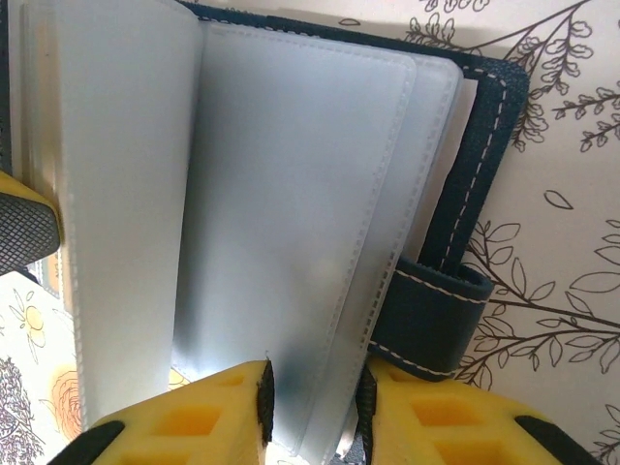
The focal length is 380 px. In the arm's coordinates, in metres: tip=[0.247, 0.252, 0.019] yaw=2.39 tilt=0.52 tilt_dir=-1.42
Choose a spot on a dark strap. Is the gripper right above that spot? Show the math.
Dark strap: at (431, 310)
Where the gripper would land: (317, 376)
Gap right in the picture ~ 0.028 m
Gap up in the picture ~ 0.022 m
Picture right, in the arm's axes = (cos(yaw), sin(yaw)) = (cos(2.39), sin(2.39)) = (-0.731, 0.683)
Picture up, in the arm's axes = (-sin(yaw), cos(yaw)) = (-0.683, -0.731)
Move = gap right * picture right + gap up * picture up = 0.028 * (-0.731, 0.683) + 0.022 * (-0.683, -0.731) = (-0.035, 0.003) m
New position = tip + move = (0.247, 0.252) + (-0.035, 0.003) = (0.212, 0.255) m
Distance to move = sqrt((-0.035)**2 + 0.003**2) = 0.035 m
Lined up (within 0.02 m)? 0.035 >= 0.02, so no
